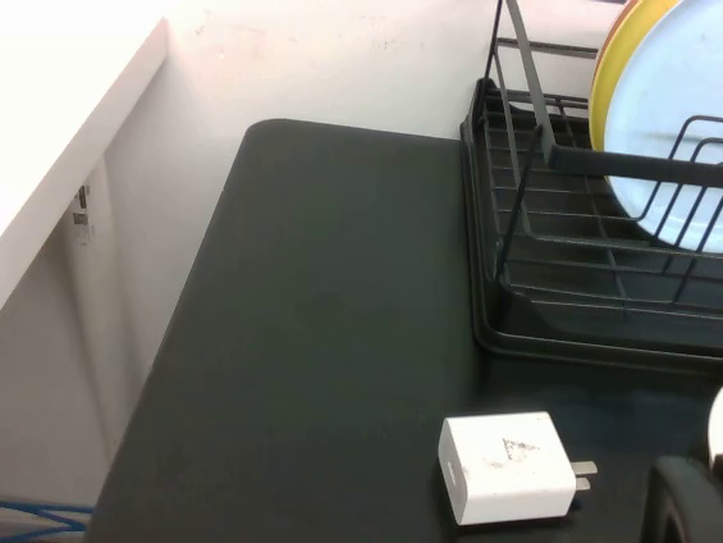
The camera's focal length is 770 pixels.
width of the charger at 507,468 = 6.0 cm.
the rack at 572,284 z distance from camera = 50.1 cm.
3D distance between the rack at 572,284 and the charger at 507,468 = 18.0 cm.
